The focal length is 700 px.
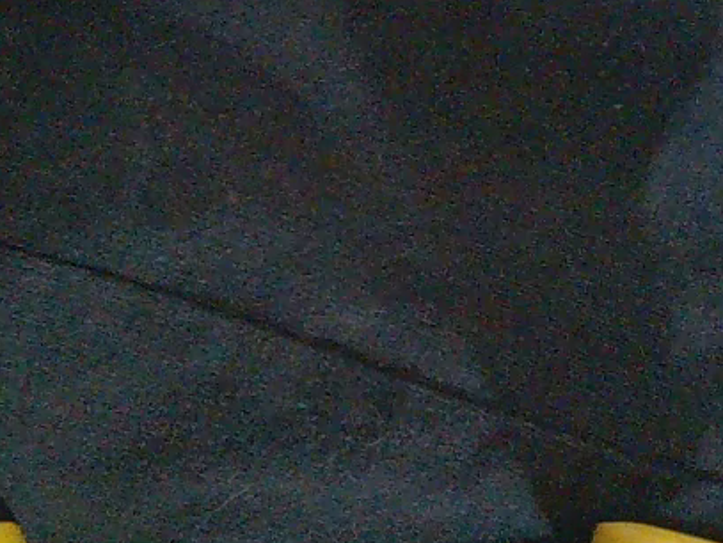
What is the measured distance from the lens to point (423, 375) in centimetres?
9.7

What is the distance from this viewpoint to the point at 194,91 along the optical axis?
9.9cm

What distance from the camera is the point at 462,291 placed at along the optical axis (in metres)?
0.098

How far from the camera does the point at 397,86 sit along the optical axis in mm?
102

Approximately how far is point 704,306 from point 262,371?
6.2 cm

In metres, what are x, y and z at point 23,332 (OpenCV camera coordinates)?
(-0.046, 0.008, 0.091)

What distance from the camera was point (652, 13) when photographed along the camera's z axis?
0.101 m

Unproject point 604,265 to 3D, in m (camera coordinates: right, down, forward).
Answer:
(0.034, -0.001, 0.101)

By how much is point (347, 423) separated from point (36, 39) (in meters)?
0.070

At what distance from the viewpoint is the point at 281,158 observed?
9.9cm

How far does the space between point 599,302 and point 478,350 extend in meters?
0.018

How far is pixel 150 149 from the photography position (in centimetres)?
9.7

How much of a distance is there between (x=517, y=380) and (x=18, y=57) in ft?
0.275

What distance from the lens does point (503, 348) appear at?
98mm

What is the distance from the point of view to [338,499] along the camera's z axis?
0.093 metres

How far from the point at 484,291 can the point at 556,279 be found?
0.010 m

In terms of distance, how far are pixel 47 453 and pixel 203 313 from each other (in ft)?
0.093

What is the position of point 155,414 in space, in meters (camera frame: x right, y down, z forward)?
(-0.028, 0.019, 0.091)
